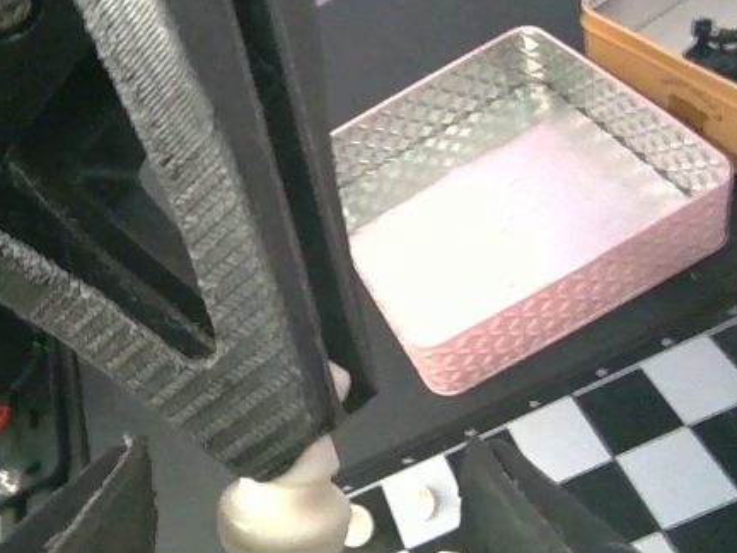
**Question:** What lateral offset separates the orange tin at (671, 74) from the gripper's fingertips?
**Answer:** Right by 19.6 centimeters

**Question:** How far must the jaws travel forward to reach the level of the orange tin at (671, 74)?
**Answer:** 29.0 centimeters

